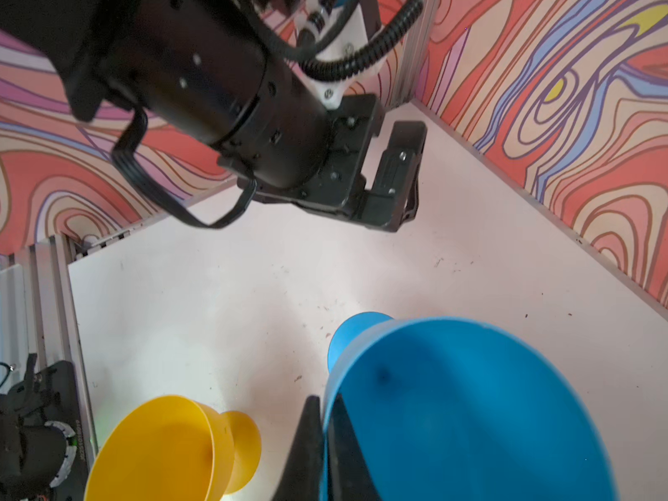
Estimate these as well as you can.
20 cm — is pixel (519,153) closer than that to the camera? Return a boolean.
false
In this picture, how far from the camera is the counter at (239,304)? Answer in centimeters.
39.8 cm
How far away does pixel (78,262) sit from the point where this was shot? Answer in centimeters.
42.2 cm
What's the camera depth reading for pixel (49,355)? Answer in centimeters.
35.5 cm
